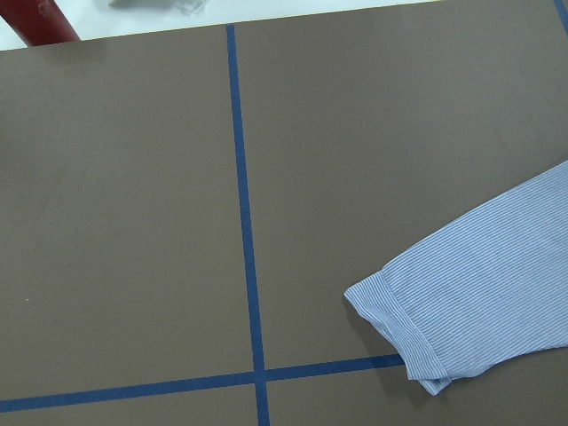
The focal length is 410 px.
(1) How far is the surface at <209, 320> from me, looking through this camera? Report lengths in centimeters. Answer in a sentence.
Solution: Seen from the camera, the surface at <209, 320> lies at a depth of 39.0 centimeters.
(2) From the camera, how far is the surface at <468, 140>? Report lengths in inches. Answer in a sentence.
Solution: The camera is separated from the surface at <468, 140> by 17.4 inches.
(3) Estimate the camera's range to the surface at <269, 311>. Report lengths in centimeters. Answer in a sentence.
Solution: Seen from the camera, the surface at <269, 311> lies at a depth of 39.2 centimeters.
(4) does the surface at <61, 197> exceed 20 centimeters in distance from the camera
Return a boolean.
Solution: True
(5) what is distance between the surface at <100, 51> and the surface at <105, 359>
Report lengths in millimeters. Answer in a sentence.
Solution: Measured point to point, the surface at <100, 51> and the surface at <105, 359> are 352 millimeters apart.
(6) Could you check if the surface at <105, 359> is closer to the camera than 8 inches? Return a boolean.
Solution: False
